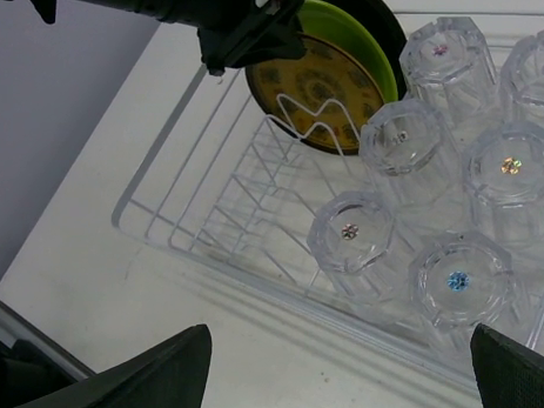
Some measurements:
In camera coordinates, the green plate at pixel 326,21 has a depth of 0.383 metres.
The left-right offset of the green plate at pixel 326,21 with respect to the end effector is 0.012 metres left.
